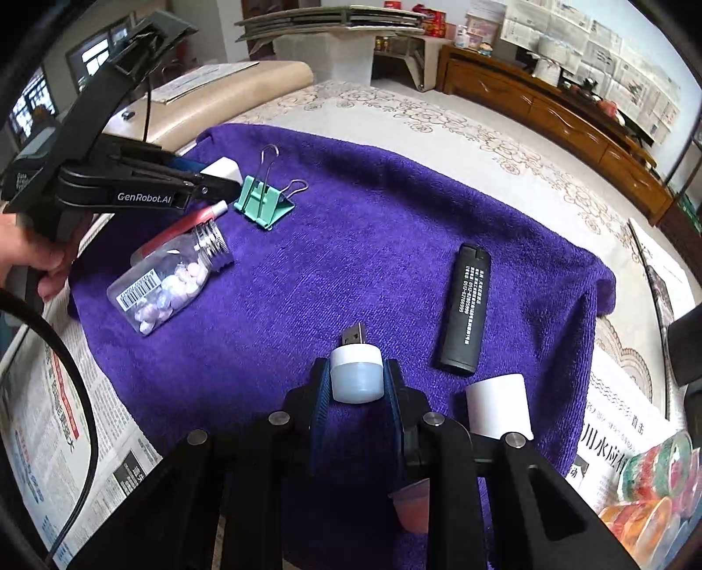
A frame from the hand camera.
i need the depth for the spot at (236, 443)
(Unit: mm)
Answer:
~66mm
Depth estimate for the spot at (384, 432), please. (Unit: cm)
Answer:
~11.2cm
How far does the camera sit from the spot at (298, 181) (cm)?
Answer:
~19.4cm
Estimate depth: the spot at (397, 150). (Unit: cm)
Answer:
~23.3cm
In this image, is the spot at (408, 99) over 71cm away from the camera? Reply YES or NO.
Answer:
NO
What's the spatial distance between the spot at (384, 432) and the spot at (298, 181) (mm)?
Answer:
~183mm
